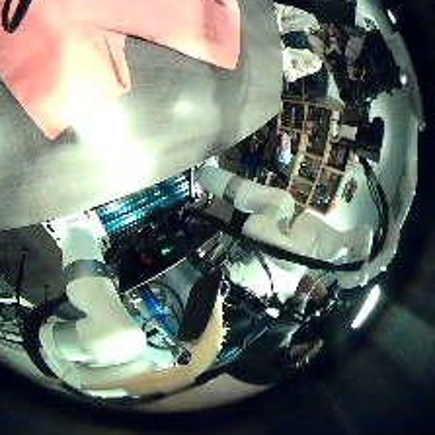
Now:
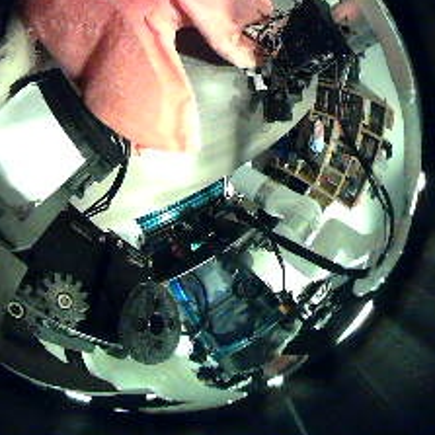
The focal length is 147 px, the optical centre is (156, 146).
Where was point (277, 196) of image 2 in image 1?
[248, 189]
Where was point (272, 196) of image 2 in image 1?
[241, 190]
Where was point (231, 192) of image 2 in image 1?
[199, 193]
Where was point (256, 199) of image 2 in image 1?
[225, 196]
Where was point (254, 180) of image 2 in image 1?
[222, 176]
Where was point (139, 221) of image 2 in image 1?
[103, 220]
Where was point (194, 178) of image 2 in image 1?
[157, 165]
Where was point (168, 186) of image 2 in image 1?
[131, 170]
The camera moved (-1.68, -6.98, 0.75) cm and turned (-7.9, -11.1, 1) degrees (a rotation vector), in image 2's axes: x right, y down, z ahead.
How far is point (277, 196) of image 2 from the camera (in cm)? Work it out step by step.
Same point in image 1: (248, 189)
Lens distortion: too large to triangulate
Estimated depth ≈ 32.5 cm
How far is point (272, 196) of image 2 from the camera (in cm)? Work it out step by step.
Same point in image 1: (241, 190)
Lens distortion: too large to triangulate
Estimated depth ≈ 33.6 cm
